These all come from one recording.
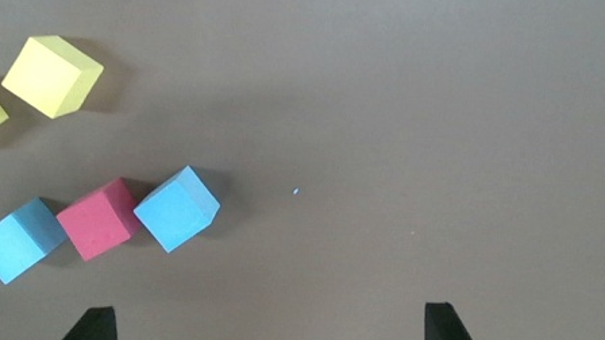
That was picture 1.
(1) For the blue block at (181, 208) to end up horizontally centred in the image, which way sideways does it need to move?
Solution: right
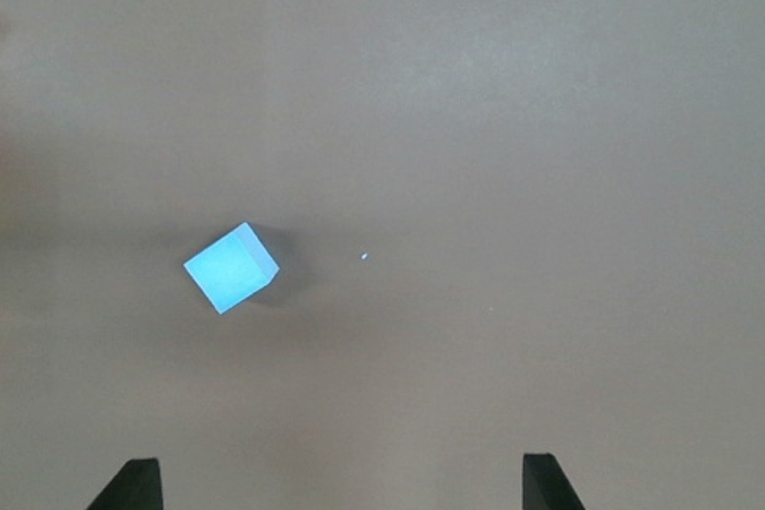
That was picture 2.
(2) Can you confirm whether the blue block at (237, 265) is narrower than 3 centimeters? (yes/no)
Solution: No
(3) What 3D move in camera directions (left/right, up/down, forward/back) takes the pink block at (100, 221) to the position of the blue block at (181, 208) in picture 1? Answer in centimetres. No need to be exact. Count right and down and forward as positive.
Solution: 9, -2, -1
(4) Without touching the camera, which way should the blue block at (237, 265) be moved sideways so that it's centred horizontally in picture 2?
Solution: right
